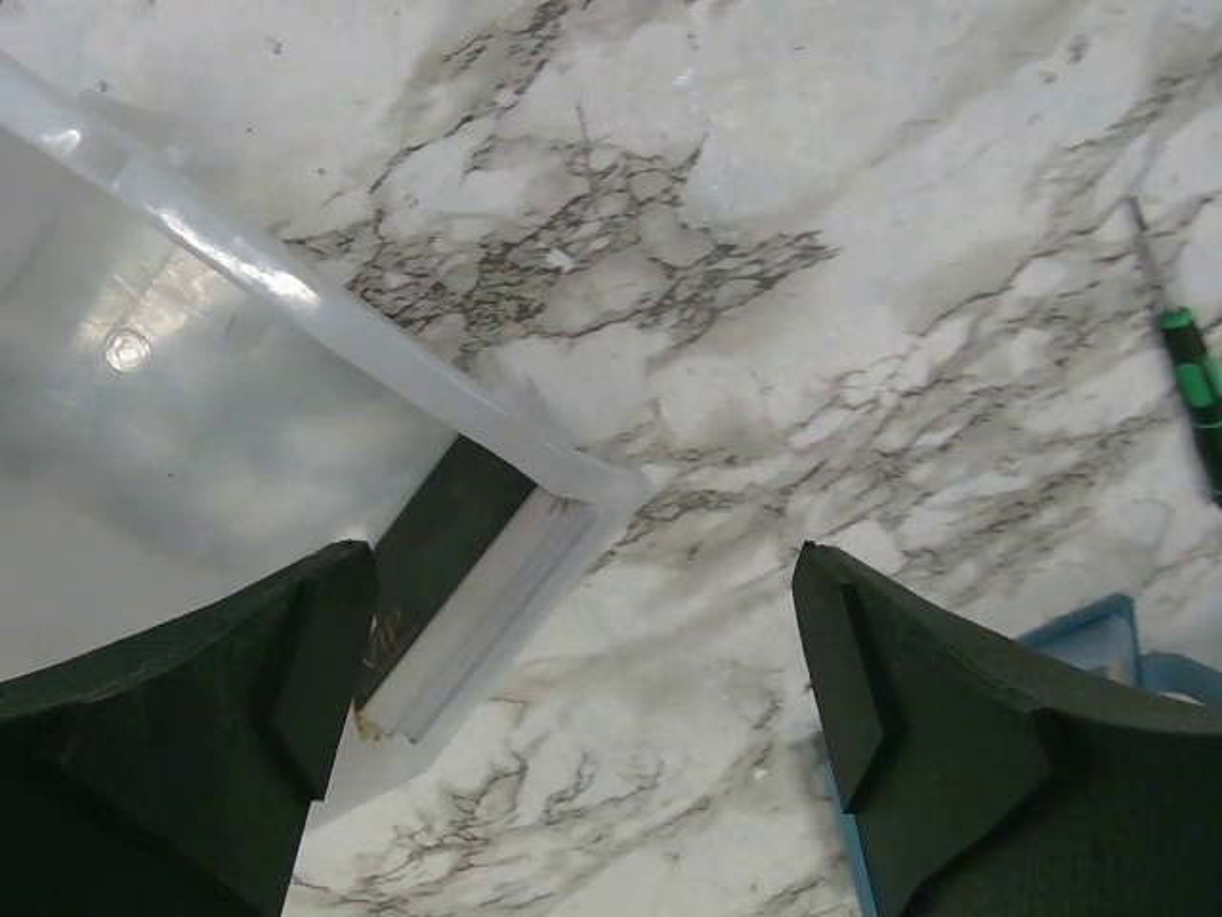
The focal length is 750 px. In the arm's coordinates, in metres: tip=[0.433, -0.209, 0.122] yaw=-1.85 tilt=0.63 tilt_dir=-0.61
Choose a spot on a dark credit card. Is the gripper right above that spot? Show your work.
Dark credit card: pixel (443, 545)
Going straight down, the gripper lands at: (524, 441)
Offset right in the image ≈ -0.028 m
Offset up in the image ≈ -0.023 m
Image right, in the arm's axes = (cos(yaw), sin(yaw)) = (cos(-1.85), sin(-1.85)) = (-0.276, -0.961)
Image up, in the arm's axes = (-sin(yaw), cos(yaw)) = (0.961, -0.276)
Move = offset right × image right + offset up × image up = -0.028 × (-0.276, -0.961) + (-0.023) × (0.961, -0.276) = (-0.014, 0.033) m
Target = tip + move = (0.433, -0.209) + (-0.014, 0.033) = (0.419, -0.176) m
Length of the move = √((-0.014)² + 0.033²) = 0.036 m
Lined up (within 0.02 m)? 0.036 ≥ 0.02, so no
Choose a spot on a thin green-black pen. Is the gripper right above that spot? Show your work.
Thin green-black pen: pixel (1194, 383)
Going straight down, the gripper lands at: (524, 441)
Offset right in the image ≈ 0.259 m
Offset up in the image ≈ 0.011 m
Image right, in the arm's axes = (cos(yaw), sin(yaw)) = (cos(-1.85), sin(-1.85)) = (-0.276, -0.961)
Image up, in the arm's axes = (-sin(yaw), cos(yaw)) = (0.961, -0.276)
Move = offset right × image right + offset up × image up = 0.259 × (-0.276, -0.961) + 0.011 × (0.961, -0.276) = (-0.061, -0.252) m
Target = tip + move = (0.433, -0.209) + (-0.061, -0.252) = (0.372, -0.461) m
Length of the move = √((-0.061)² + (-0.252)²) = 0.259 m
Lined up (within 0.02 m)? 0.259 ≥ 0.02, so no
